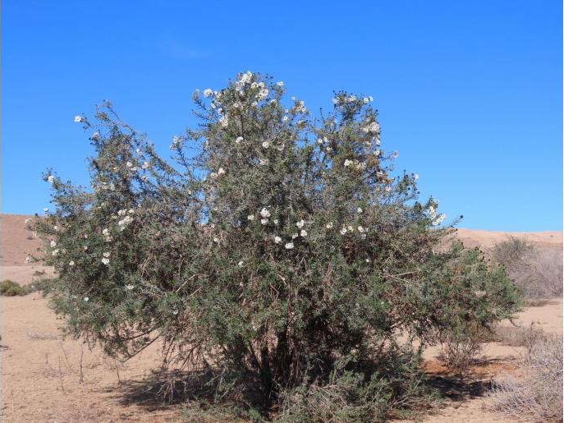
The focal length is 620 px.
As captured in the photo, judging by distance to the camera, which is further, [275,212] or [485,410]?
[485,410]

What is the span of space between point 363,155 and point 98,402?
530 cm

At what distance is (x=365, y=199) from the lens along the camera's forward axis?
7141 mm

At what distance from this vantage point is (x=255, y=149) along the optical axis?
7.06 meters

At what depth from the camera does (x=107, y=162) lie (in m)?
7.73

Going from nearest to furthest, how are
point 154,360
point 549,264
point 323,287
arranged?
point 323,287 < point 154,360 < point 549,264

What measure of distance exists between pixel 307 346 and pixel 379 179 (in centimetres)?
225

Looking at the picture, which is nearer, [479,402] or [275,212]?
[275,212]

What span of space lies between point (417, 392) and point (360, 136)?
11.3ft

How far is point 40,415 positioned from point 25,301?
17.3m

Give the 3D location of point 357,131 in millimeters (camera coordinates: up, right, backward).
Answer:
(989, 938, -7719)

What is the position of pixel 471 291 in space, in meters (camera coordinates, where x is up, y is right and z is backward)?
(-0.99, 2.32, -7.61)

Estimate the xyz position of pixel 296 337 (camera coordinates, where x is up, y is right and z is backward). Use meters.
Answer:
(-1.48, 0.17, -7.35)

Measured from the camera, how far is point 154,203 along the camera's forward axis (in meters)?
7.57

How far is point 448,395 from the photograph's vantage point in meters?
9.24

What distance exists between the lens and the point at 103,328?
752 centimetres

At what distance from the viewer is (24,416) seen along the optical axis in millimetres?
8271

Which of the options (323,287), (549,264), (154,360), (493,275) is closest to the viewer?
(323,287)

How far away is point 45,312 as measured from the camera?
2079 cm

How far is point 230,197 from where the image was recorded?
22.5 feet

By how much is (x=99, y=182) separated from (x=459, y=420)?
5415mm

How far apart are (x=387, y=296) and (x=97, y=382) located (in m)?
5.88
